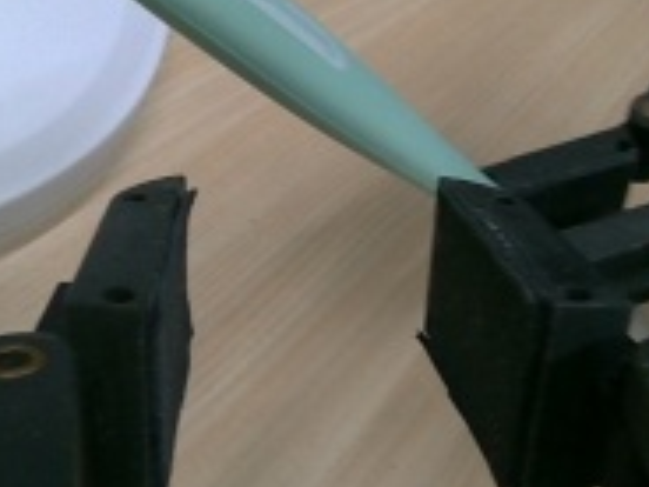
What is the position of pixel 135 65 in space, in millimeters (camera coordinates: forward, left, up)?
(197, 50, 47)

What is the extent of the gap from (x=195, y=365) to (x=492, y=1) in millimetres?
228

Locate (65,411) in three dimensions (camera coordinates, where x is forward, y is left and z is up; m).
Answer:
(0.066, 0.023, -0.015)

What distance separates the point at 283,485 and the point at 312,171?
0.094m

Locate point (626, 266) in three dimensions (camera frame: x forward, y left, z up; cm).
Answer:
(15.0, -5.7, -0.4)

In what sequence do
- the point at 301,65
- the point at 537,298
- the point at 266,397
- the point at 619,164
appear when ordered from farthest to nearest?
the point at 266,397, the point at 619,164, the point at 301,65, the point at 537,298

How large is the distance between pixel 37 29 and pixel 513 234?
145 mm

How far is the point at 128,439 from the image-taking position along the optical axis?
80 millimetres

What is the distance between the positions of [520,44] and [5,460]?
300 mm

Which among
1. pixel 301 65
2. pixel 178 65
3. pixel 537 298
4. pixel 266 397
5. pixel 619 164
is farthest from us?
pixel 178 65

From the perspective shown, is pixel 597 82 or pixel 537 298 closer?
pixel 537 298

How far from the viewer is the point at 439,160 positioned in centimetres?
12.1

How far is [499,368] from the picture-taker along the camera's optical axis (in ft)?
0.291

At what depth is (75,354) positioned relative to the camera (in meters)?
0.077

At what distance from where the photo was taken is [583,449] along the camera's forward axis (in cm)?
8.4

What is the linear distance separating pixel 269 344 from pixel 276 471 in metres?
0.031

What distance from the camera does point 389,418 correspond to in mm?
192

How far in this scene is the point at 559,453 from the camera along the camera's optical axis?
84mm

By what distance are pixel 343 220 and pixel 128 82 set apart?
2.78 inches

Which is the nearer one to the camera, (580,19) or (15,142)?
(15,142)

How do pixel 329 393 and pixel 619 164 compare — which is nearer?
pixel 619 164

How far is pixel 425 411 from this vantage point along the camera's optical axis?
19.8 cm

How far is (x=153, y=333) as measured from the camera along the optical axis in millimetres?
80
